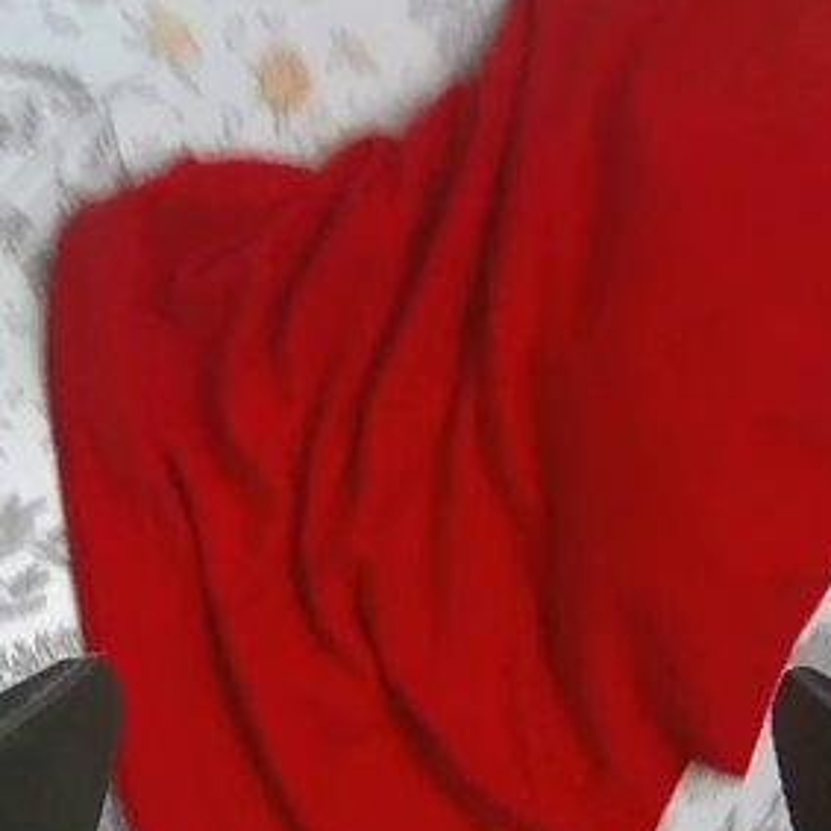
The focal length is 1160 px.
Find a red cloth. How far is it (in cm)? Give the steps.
Location: (480, 430)
Endpoints: (367, 135), (750, 748)
Size in pixels = sqrt((750 - 367)**2 + (748 - 135)**2) = 723 px
Real size ~ 25.7 cm
Distance = focal length * real size / size in pixels = 1160 * 25.7 / 723 = 41.2 cm
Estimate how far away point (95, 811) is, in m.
0.144
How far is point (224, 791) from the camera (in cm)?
37.1
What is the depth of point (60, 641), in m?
0.352
